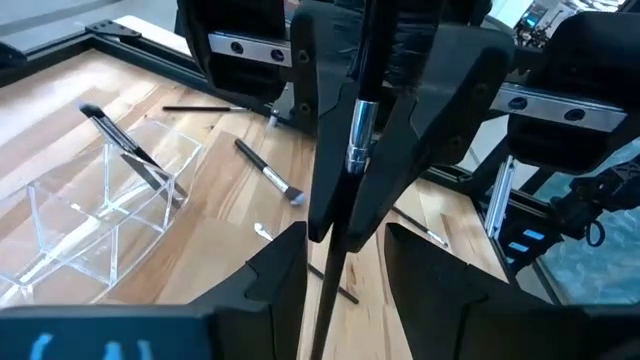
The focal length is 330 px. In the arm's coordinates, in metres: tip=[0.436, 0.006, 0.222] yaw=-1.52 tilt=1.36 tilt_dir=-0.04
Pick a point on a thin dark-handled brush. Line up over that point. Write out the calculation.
Thin dark-handled brush: pixel (357, 140)
Where the gripper would land: (352, 239)
Gap right in the image: about -0.013 m
Gap up in the image: about 0.006 m
Image right, in the arm's axes = (cos(yaw), sin(yaw)) = (cos(-1.52), sin(-1.52)) = (0.051, -0.999)
Image up, in the arm's axes = (-sin(yaw), cos(yaw)) = (0.999, 0.051)
Move = gap right * image right + gap up * image up = -0.013 * (0.051, -0.999) + 0.006 * (0.999, 0.051) = (0.005, 0.013) m
Target = tip + move = (0.436, 0.006) + (0.005, 0.013) = (0.441, 0.019) m
Distance to move = sqrt(0.005^2 + 0.013^2) = 0.014 m
Lined up already (within 0.02 m)? 0.014 < 0.02, so yes
